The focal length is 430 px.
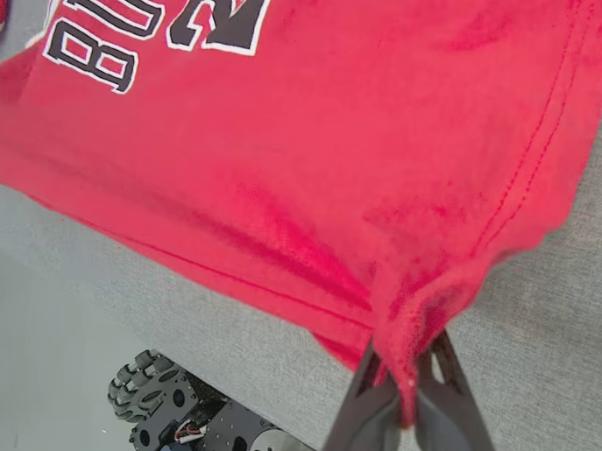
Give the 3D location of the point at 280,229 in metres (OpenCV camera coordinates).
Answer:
(-0.008, 0.002, 0.185)

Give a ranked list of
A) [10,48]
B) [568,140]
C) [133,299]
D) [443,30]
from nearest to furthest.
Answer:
1. [568,140]
2. [443,30]
3. [133,299]
4. [10,48]

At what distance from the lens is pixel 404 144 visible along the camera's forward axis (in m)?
0.17

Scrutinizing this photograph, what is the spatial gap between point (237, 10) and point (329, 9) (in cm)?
5.4

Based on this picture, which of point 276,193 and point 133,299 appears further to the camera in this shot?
point 133,299

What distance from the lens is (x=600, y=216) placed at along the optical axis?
13.8 cm

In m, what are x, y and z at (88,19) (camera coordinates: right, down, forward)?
(-0.119, -0.117, 0.296)

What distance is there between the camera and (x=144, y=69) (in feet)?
0.88

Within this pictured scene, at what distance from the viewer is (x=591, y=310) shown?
0.14 metres

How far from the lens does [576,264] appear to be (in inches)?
5.56

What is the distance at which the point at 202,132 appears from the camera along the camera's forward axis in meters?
0.23

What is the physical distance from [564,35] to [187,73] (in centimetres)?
18.0

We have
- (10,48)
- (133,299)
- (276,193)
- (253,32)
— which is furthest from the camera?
(10,48)

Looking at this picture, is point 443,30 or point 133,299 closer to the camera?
point 443,30

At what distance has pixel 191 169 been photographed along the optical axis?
224 millimetres

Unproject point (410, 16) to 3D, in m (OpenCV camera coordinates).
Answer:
(0.042, -0.080, 0.173)

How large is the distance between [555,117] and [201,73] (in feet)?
0.56

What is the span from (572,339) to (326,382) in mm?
116

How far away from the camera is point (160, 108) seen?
0.824 feet

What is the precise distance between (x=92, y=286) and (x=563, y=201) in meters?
0.32

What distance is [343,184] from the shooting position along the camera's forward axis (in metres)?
0.17

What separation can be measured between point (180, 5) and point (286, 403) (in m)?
0.22

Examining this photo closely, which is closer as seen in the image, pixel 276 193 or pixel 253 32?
pixel 276 193
